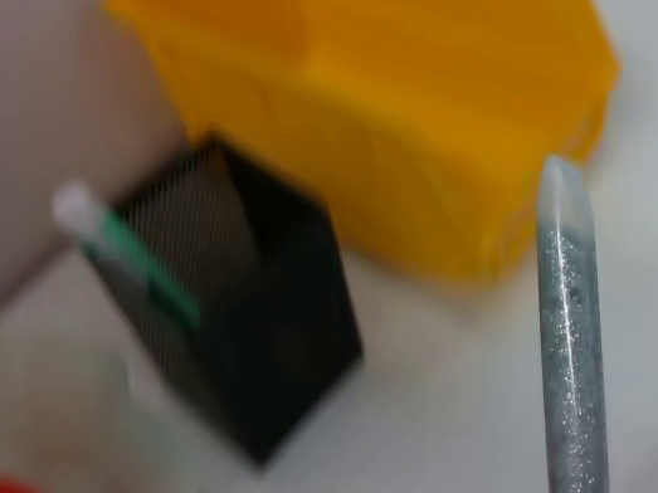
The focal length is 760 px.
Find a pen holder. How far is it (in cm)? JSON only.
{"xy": [250, 317], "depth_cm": 28.9}
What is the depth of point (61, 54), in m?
0.41
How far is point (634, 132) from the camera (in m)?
0.45
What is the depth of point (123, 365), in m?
0.33
